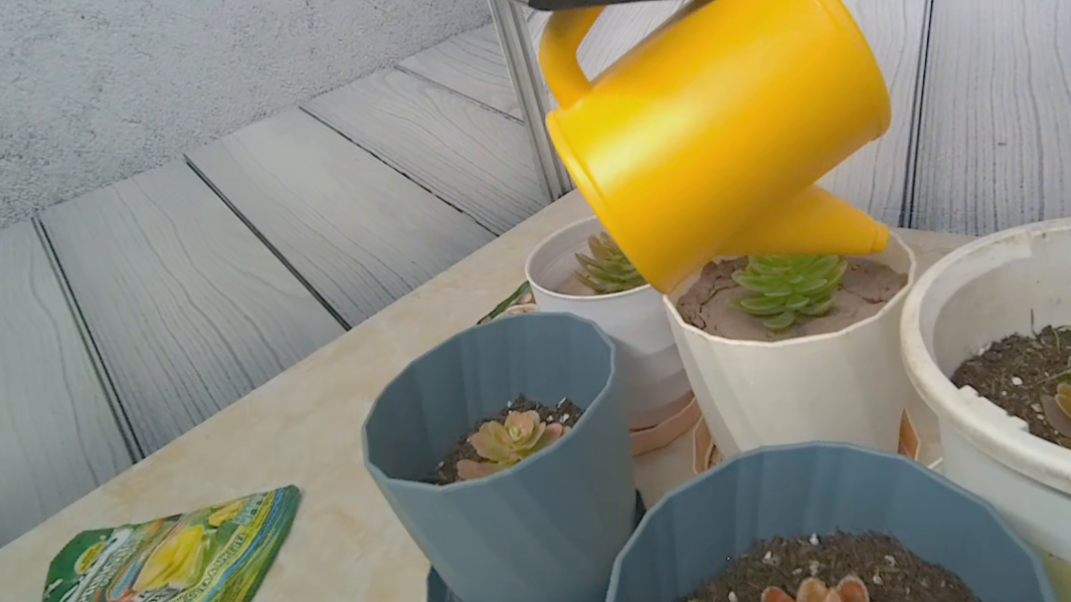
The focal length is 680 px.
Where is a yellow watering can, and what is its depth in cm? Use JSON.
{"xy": [699, 142], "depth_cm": 25.6}
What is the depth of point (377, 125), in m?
0.826
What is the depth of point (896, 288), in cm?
33.8
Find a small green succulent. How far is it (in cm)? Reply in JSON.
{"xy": [792, 284], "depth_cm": 35.4}
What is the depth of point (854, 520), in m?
0.256
